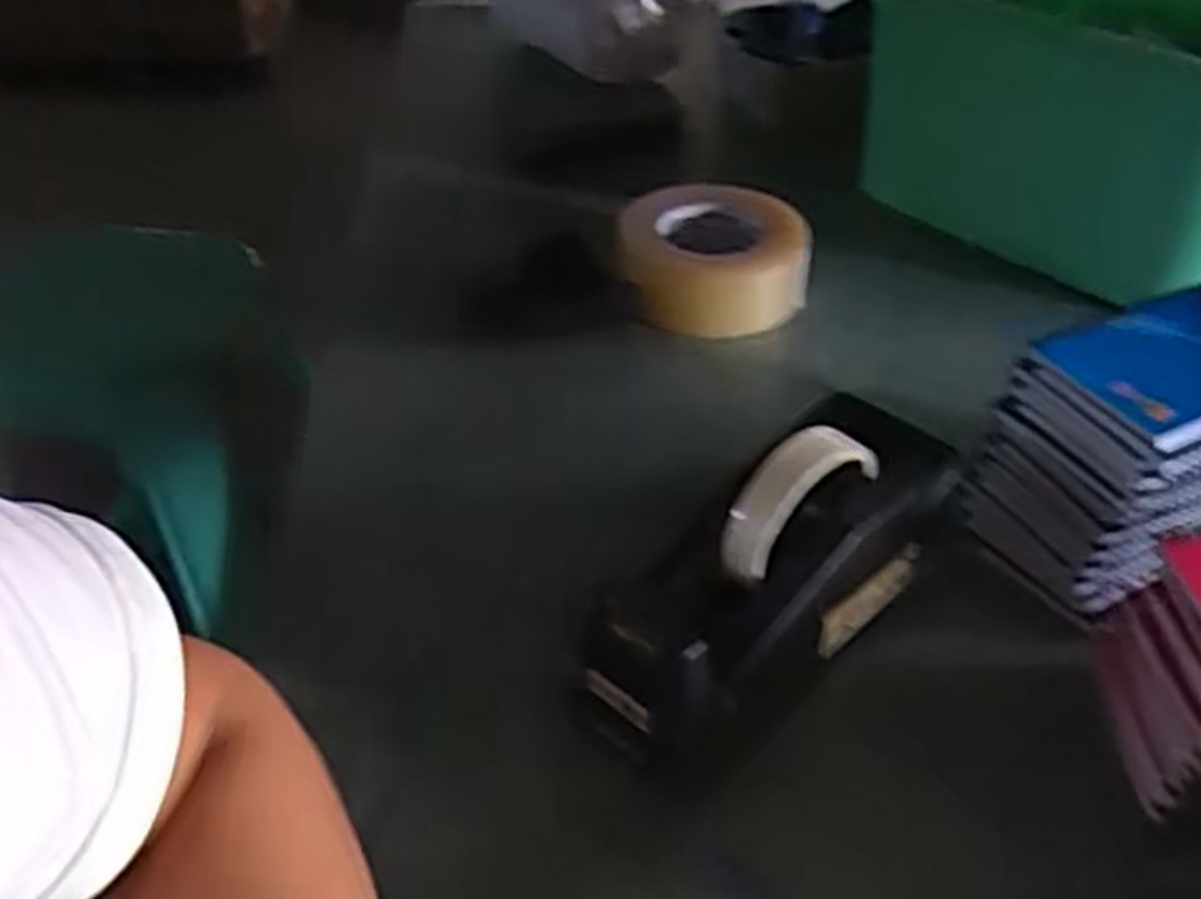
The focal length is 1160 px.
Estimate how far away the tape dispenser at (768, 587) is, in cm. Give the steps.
Endpoints: (604, 736), (936, 439)
True size: about 20.6 cm
Size in the image = sqrt((936 - 604)^2 + (736 - 439)^2) = 445 px
Distance = focal length * true size / size in the image = 1160 * 20.6 / 445 = 53.7 cm
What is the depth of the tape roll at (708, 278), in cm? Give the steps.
Endpoints: (616, 261), (811, 261)
True size: about 13.6 cm
Size in the image = 811 - 616 = 195 px
Distance = focal length * true size / size in the image = 1160 * 13.6 / 195 = 80.9 cm
